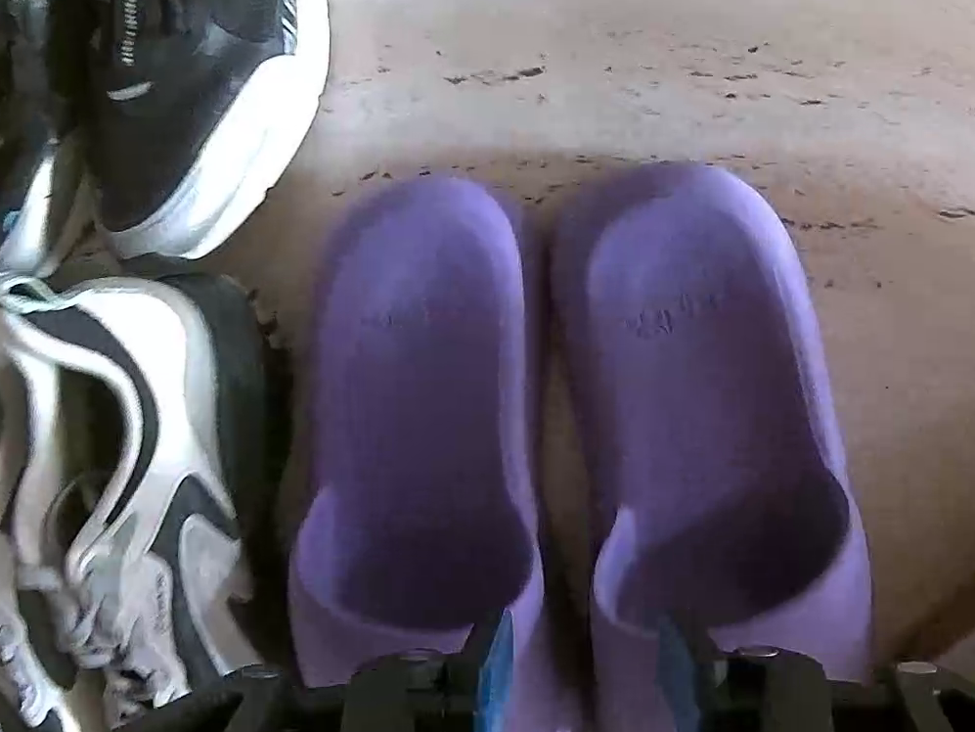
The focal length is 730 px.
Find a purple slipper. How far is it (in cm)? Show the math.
Pixel: (724, 511)
Endpoints: (593, 504), (845, 477)
Size in the image = √((845 - 593)² + (504 - 477)²) = 253 px
Real size ≈ 8.8 cm
Depth = focal length · real size / size in the image = 730 · 8.8 / 253 = 25.4 cm
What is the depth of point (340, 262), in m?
0.24
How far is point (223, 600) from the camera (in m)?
0.24
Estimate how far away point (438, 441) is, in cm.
24.9
